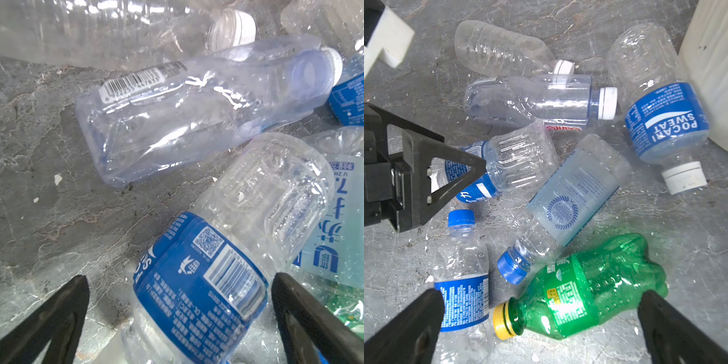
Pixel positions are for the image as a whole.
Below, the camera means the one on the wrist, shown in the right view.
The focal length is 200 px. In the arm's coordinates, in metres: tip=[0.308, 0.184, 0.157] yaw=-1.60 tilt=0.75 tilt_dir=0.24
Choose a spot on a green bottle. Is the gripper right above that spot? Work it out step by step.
Green bottle: pixel (584, 290)
Spot straight below the gripper: (565, 268)
Error right in the image ≈ 0.017 m
Error up in the image ≈ -0.014 m
Image right, in the arm's axes = (cos(yaw), sin(yaw)) = (cos(-1.60), sin(-1.60)) = (-0.029, -1.000)
Image up, in the arm's axes = (-sin(yaw), cos(yaw)) = (1.000, -0.029)
Move = error right * image right + error up * image up = 0.017 * (-0.029, -1.000) + (-0.014) * (1.000, -0.029) = (-0.014, -0.017) m
Goal = tip + move = (0.308, 0.184) + (-0.014, -0.017) = (0.294, 0.167) m
Distance to move = sqrt((-0.014)^2 + (-0.017)^2) = 0.022 m
Lined up (within 0.02 m)? 0.022 >= 0.02, so no
